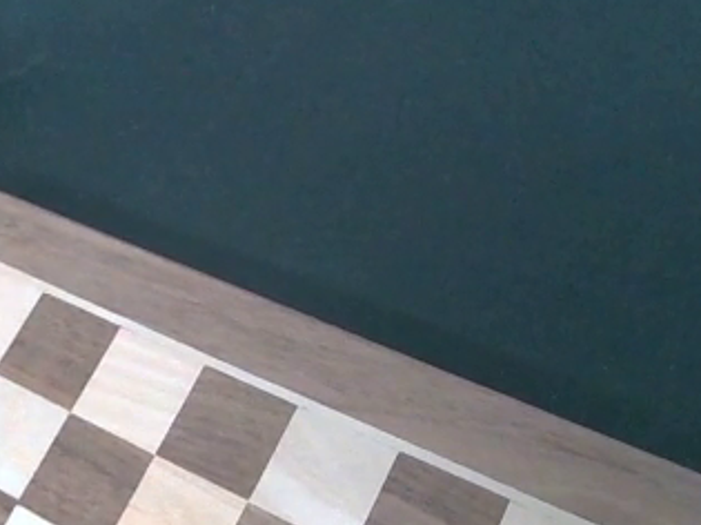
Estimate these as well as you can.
Question: How much distance separates the camera from the surface at <292, 207>? Answer in a sentence.
Answer: It's 298 mm away.

Question: How much distance separates the camera from the surface at <219, 490>? Answer in a sentence.
Answer: It's 231 mm away.

Question: How much distance separates the camera from the surface at <81, 432>? Answer in a sentence.
Answer: It's 243 mm away.

Question: How much distance separates the camera from the surface at <321, 187>? Answer in a sentence.
Answer: It's 301 mm away.

Question: How much distance separates the camera from the surface at <85, 419>? Answer in a sentence.
Answer: It's 245 mm away.

Question: How much distance separates the camera from the surface at <232, 468>? Answer in a sentence.
Answer: It's 234 mm away.

